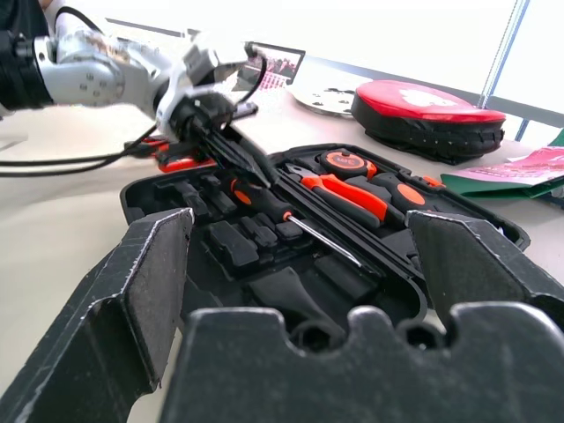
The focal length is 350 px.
- How far off is the spot at (x=515, y=166) from whoever took this picture? No need to be exact. Say it as you would aloud.
- Forty-eight centimetres
- The screwdriver located at (x=289, y=217) is how far from the camera? No need to be exact. Say it as you would aloud.
- Twenty-nine centimetres
- Please compare the spot at (x=278, y=305) and the spot at (x=336, y=104) and say which is nearer to the camera.
- The spot at (x=278, y=305)
